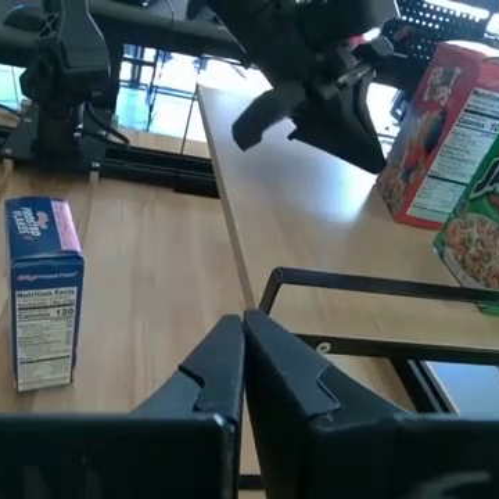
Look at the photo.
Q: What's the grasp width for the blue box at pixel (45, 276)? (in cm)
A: About 4.1cm.
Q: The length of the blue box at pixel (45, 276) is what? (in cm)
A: About 13.6cm.
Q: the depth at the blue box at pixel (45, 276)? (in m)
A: About 0.268m.
